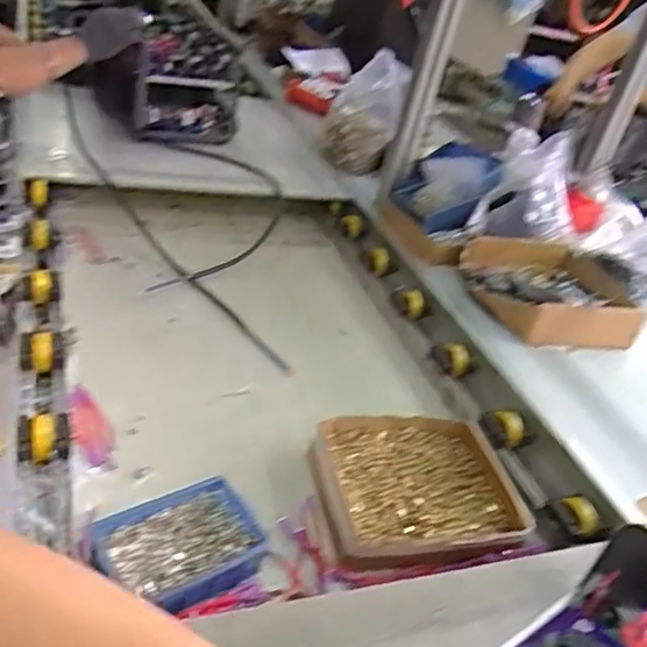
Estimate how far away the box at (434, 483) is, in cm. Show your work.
Edges: (319, 502), (525, 502)
True size ≈ 23.8 cm
Size in the image = 525 − 319 = 206 px
Focal length ≈ 670 px
Distance = focal length × true size ÷ size in the image = 670 × 23.8 ÷ 206 = 77.4 cm
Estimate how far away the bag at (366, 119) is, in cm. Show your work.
Edges: (394, 53), (337, 167)
True size ≈ 27.9 cm
Size in the image = √((394 − 337)² + (167 − 53)²) = 127 px
Distance = focal length × true size ÷ size in the image = 670 × 27.9 ÷ 127 = 147.2 cm
